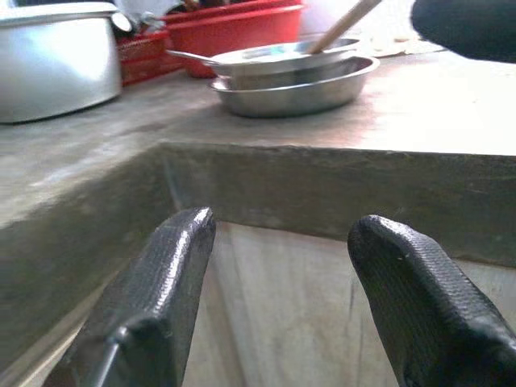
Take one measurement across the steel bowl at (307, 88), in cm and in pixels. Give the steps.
Physical span ~ 13.4 cm
Edges: (222, 103), (365, 78)
Apparent span = sqrt((365 - 222)**2 + (103 - 78)**2) = 145 px
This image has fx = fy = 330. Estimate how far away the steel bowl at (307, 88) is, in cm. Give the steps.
Depth = focal length * physical span / apparent span = 330 * 13.4 / 145 = 30.5 cm
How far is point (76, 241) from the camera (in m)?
0.221
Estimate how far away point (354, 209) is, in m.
0.236
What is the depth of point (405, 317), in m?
0.069
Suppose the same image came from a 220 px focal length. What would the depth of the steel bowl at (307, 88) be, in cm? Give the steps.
Depth = focal length * physical span / apparent span = 220 * 13.4 / 145 = 20.3 cm
